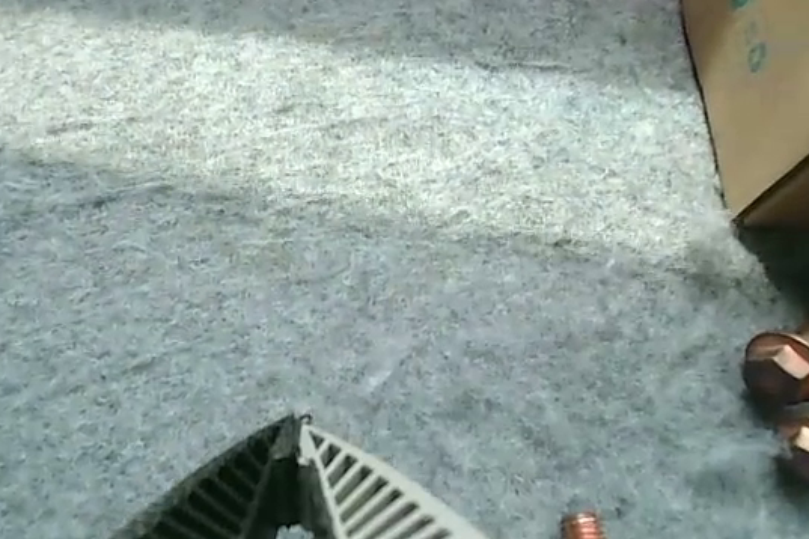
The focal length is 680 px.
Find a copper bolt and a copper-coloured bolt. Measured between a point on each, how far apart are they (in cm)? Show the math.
Copper bolt: pixel (583, 538), depth: about 15.7 cm
Copper-coloured bolt: pixel (784, 360), depth: about 16.6 cm
Offset in the image plane: about 6.6 cm
Depth offset = 16.6 - 15.7 = 0.9 cm
Distance = sqrt(offset in the image plane^2 + depth offset^2) = sqrt(6.6^2 + 0.9^2) = 6.7 cm
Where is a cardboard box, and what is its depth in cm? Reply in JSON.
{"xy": [754, 24], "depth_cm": 18.7}
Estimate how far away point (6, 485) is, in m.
0.155
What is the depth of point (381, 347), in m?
0.174
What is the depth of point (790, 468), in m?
0.170
